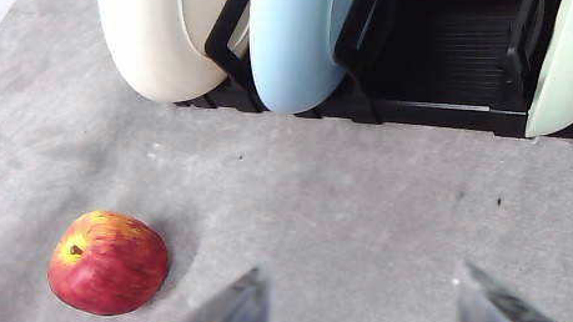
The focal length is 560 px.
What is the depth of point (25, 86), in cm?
66.7
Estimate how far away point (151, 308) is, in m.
0.420
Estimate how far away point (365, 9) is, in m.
0.361
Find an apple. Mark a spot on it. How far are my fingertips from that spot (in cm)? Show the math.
Where the fingertips would meet: pixel (365, 277), depth ≈ 13.4 cm
Apple: pixel (107, 267), depth ≈ 37.9 cm
Forward = object depth - fingertip depth = 37.9 - 13.4 = 24.5 cm
Right of the fingertips ≈ -17.2 cm
Down from the fingertips ≈ 4.0 cm
Straight-line distance = √(forward² + right² + down²) = √(24.5² + (-17.2)² + 4.0²) = 30.2 cm
